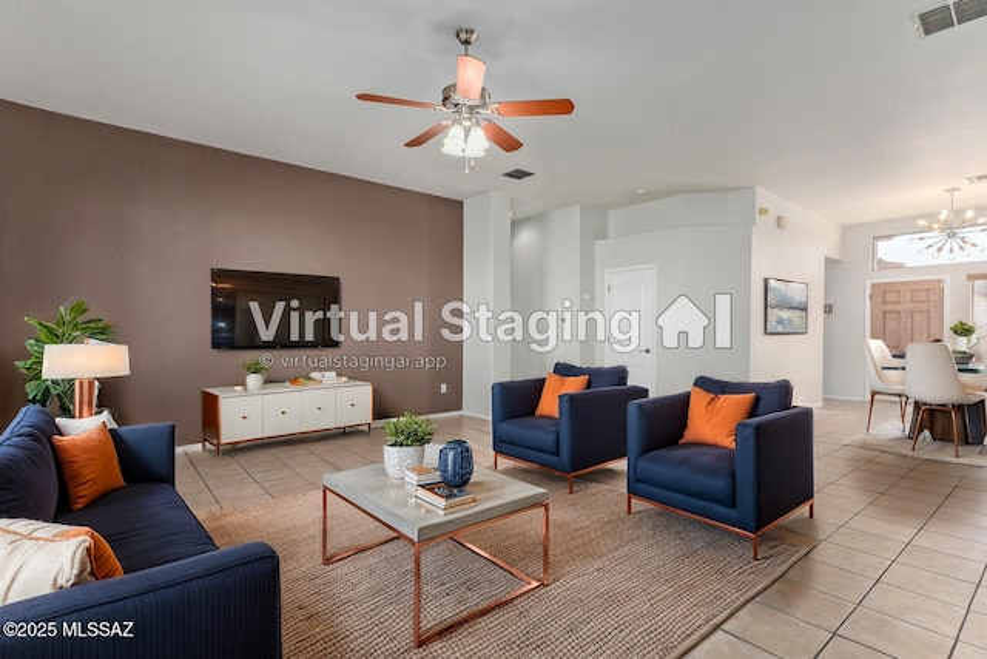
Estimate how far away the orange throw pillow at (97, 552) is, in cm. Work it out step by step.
Opposite edges: (72, 527), (115, 577)
True size ≈ 15.0 cm
Apparent size = √((115 - 72)² + (577 - 527)²) = 66 px
Focal length ≈ 500 px
Depth = focal length · true size / apparent size = 500 · 15.0 / 66 = 113.6 cm
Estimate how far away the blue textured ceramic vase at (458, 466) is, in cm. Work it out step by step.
Opposite edges: (455, 439), (455, 488)
True size ≈ 21.3 cm
Apparent size = 488 - 439 = 49 px
Depth = focal length · true size / apparent size = 500 · 21.3 / 49 = 217.3 cm
